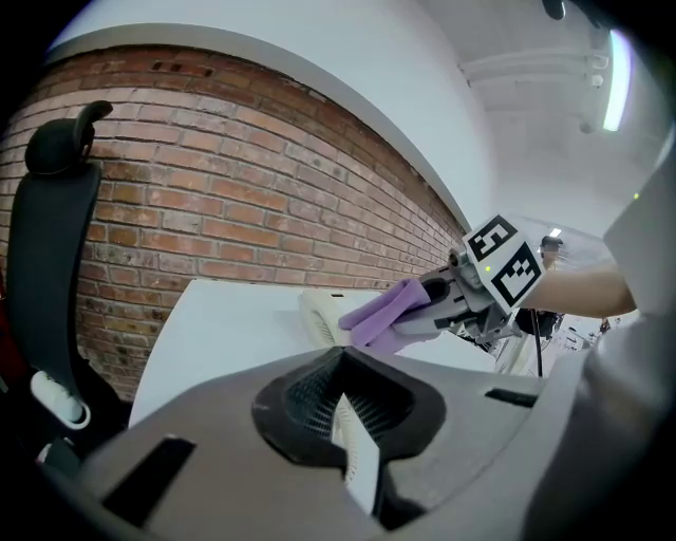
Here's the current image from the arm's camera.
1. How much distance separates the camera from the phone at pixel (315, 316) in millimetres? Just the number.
288
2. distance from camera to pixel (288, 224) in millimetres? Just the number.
503
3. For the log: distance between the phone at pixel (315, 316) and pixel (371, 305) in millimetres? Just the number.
121
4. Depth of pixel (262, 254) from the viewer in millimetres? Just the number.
483
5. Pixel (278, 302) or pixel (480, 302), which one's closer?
pixel (480, 302)
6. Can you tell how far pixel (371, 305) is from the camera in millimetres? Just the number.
214
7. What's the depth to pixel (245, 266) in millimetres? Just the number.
463
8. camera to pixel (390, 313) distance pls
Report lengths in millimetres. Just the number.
191
